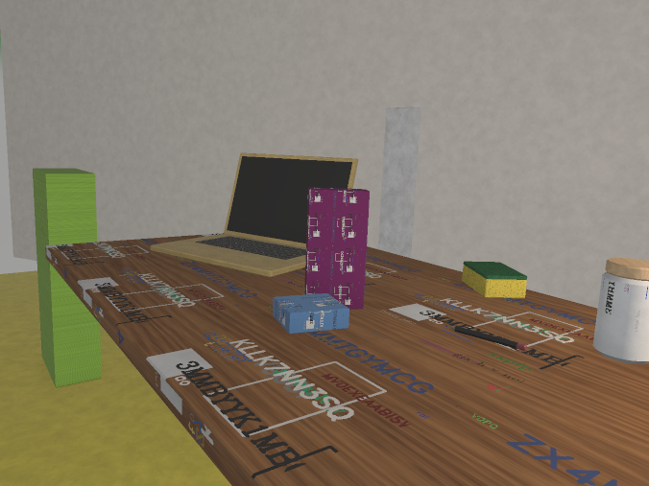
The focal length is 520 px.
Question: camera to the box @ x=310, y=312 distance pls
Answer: 676 millimeters

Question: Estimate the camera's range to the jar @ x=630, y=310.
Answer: 612 millimeters

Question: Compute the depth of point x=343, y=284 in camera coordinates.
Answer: 776 millimeters

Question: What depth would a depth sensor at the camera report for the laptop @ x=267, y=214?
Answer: 1253 millimeters

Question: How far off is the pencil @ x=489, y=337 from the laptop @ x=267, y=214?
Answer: 701 millimeters

